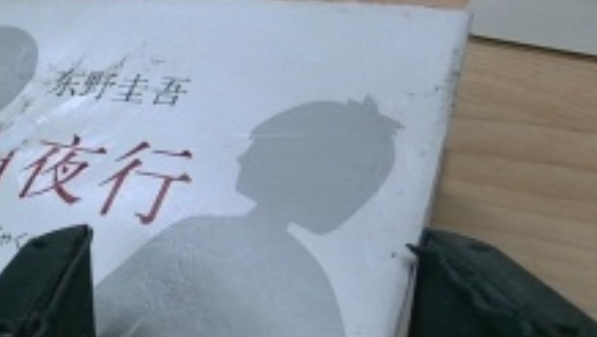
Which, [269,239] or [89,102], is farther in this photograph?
[89,102]

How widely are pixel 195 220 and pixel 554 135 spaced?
4.30 inches

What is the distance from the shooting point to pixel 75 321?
0.258 ft

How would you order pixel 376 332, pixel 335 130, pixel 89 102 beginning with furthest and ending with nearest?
pixel 89 102 > pixel 335 130 > pixel 376 332

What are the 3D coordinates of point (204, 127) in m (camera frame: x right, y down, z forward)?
(-0.021, -0.009, 0.130)

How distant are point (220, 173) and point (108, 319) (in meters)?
0.037

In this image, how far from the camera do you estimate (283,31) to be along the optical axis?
15.3cm

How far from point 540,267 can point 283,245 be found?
7.7 cm

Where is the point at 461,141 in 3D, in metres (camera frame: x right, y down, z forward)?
(0.045, -0.007, 0.178)

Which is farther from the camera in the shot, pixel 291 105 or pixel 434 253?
pixel 291 105

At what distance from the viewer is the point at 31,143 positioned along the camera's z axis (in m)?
0.137

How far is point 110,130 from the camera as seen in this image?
13.5 centimetres

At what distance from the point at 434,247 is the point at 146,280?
46 millimetres

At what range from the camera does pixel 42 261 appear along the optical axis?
0.079 m

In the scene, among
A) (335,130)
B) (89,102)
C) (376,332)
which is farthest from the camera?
(89,102)

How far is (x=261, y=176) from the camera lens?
114 millimetres

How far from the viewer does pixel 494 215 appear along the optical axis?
0.525ft

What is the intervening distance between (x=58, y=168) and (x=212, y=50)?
5.0cm

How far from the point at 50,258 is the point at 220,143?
0.051m

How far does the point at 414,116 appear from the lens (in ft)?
0.391

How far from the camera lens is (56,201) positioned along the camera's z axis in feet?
0.388

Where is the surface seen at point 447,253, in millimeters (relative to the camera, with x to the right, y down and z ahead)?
(21, 13, 91)

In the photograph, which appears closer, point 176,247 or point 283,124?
point 176,247
